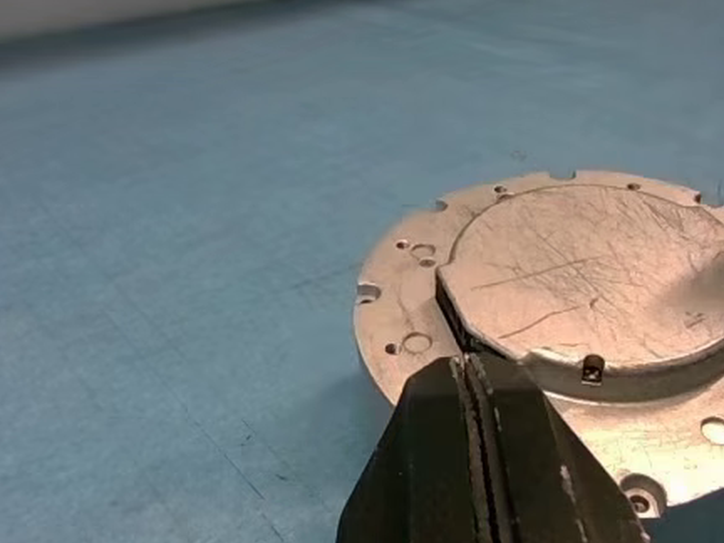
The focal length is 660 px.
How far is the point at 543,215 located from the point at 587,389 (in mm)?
46

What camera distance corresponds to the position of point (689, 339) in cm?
10.6

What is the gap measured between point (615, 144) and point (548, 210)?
0.608 ft

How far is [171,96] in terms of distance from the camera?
1.209 ft

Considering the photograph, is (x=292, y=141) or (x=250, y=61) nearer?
(x=292, y=141)

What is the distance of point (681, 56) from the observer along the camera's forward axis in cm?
41.7

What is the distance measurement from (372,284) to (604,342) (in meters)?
0.05

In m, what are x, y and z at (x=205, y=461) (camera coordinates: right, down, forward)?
(-0.034, 0.042, 0.146)

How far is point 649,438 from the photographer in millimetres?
99

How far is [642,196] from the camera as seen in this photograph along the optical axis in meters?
0.14

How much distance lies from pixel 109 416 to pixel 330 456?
55mm

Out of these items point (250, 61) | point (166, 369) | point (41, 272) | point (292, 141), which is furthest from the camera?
point (250, 61)

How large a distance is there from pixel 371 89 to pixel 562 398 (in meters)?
0.29

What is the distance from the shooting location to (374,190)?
262 mm

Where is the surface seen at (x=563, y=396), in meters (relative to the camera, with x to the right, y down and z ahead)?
(0.033, 0.021, 0.107)

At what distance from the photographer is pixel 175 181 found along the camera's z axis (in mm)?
273

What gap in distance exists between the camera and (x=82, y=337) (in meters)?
0.19

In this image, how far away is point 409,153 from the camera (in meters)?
0.29

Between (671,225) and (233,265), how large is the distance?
13.3 centimetres

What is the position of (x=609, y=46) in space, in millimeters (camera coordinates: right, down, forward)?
(168, -153, 440)

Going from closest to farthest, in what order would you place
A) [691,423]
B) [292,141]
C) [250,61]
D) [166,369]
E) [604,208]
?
[691,423], [604,208], [166,369], [292,141], [250,61]

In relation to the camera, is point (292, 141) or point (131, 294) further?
point (292, 141)

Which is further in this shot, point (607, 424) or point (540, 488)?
point (607, 424)
